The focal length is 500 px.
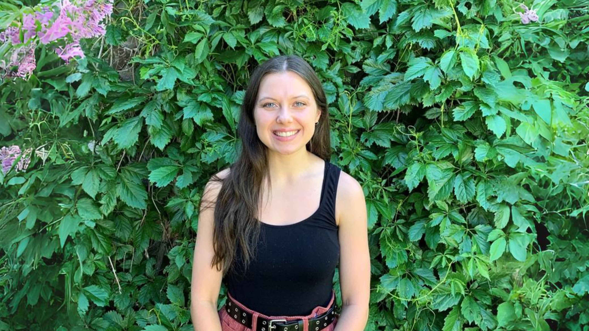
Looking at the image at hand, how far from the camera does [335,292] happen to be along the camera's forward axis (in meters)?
1.95

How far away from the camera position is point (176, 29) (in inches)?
76.4

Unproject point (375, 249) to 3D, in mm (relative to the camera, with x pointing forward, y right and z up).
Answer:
(2004, 323, -337)

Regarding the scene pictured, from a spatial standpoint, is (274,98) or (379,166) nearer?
(274,98)

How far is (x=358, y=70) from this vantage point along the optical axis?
6.53 feet

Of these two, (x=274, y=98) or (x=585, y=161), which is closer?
(x=274, y=98)

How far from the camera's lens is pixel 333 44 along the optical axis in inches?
75.7

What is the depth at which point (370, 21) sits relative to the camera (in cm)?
194

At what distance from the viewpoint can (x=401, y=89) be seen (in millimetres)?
1894

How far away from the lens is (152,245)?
221cm

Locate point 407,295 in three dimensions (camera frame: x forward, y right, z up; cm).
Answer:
(189, 43, -49)

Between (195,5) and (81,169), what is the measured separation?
78 cm

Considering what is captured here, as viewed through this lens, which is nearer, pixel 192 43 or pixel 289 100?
pixel 289 100

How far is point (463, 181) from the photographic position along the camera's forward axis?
1.84m

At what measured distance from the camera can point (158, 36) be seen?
1.94 metres

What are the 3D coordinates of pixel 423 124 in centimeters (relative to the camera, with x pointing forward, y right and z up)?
(197, 51, 16)

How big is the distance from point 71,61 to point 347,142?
110 cm

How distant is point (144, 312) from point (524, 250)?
1498 millimetres

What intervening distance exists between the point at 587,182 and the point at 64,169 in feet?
6.35

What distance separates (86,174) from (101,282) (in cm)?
46

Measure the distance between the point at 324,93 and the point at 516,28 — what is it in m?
0.81
